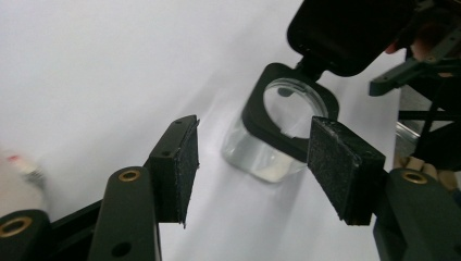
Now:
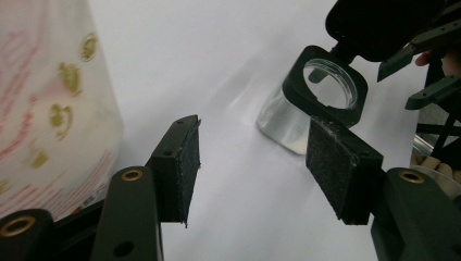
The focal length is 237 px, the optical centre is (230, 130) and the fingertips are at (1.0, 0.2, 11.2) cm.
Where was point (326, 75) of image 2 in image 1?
[293, 92]
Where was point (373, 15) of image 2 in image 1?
[339, 26]
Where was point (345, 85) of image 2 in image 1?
[314, 104]
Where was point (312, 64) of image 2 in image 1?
[275, 84]
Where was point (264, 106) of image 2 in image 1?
[229, 131]
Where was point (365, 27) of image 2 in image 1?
[332, 40]
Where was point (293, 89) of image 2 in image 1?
[253, 121]
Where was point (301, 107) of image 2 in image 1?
[264, 138]
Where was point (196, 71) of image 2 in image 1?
[151, 96]
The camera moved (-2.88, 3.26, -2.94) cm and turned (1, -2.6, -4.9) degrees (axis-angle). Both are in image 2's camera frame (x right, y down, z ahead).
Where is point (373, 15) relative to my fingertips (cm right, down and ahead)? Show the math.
Same point in image 1: (339, 26)
Lens distortion: small
Corrected for the turn = (339, 26) rotated by (-1, 2.6, 4.9) degrees = (360, 39)
Parallax in y = 39 − 15 = 24 px
Pixels from centre = 39 − 130 = -91 px
Depth = (focal length × move down − pixels from centre × move ahead) / parallax = (237 × 3.26 − (-91) × (-2.94)) / 24 = (772.62 − 267.54) / 24 = 505.08 / 24 = 21.0 cm
Right of the camera ≈ 12.8 cm
Down from the camera ≈ -10.3 cm
From the fingertips = (right, down, depth) − fingertips = (12.8, -10.3, 21.0) − (1.0, 0.2, 11.2) = (11.8, -10.5, 9.8) cm
If I closed now, would that point be between the fingertips? no
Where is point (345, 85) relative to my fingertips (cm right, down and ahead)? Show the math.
Same point in image 1: (314, 104)
Lens distortion: small
Corrected for the turn = (314, 104) rotated by (-1, 2.6, 4.9) degrees = (328, 116)
Parallax in y = 116 − 85 = 31 px
Pixels from centre = 116 − 130 = -14 px
Depth = (focal length × move down − pixels from centre × move ahead) / parallax = (237 × 3.26 − (-14) × (-2.94)) / 31 = (772.62 − 41.16) / 31 = 731.46 / 31 = 23.6 cm
Right of the camera = (x − centre x) × depth / focal length = (345 − 230) × 23.6 / 237 = 11.5 cm
Down from the camera = (y − centre y) × depth / focal length = (85 − 130) × 23.6 / 237 = -4.5 cm
From the fingertips = (right, down, depth) − fingertips = (11.5, -4.5, 23.6) − (1.0, 0.2, 11.2) = (10.5, -4.7, 12.4) cm
If I closed now, would that point be between the fingertips? no
